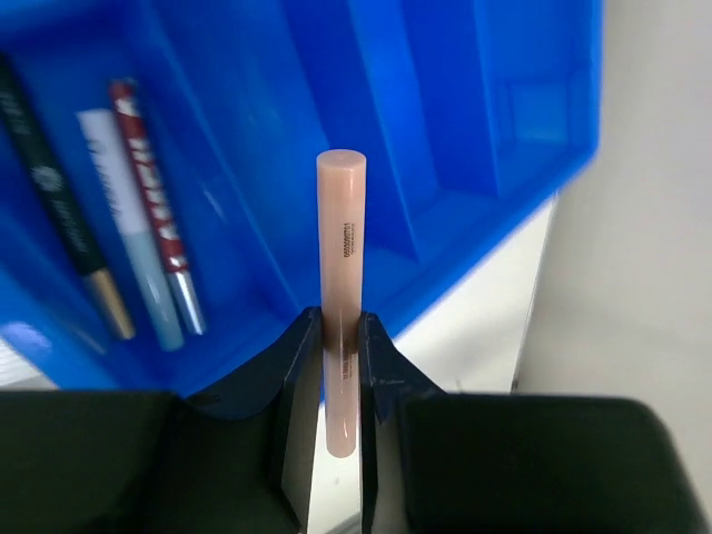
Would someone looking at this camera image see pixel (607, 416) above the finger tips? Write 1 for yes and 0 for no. 0
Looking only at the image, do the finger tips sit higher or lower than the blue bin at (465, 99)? lower
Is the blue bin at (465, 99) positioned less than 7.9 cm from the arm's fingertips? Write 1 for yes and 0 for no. 0
